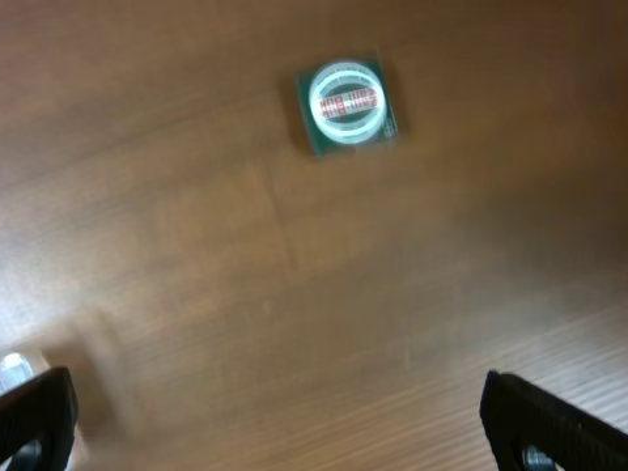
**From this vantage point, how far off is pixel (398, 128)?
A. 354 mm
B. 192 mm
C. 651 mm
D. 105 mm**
A

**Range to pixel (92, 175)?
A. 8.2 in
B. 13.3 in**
B

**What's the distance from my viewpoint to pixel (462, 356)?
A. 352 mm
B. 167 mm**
A

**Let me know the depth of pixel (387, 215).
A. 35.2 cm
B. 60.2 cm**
A

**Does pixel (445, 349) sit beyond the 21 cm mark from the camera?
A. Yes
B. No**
A

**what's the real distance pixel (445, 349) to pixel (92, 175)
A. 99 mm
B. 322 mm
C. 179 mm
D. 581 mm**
B

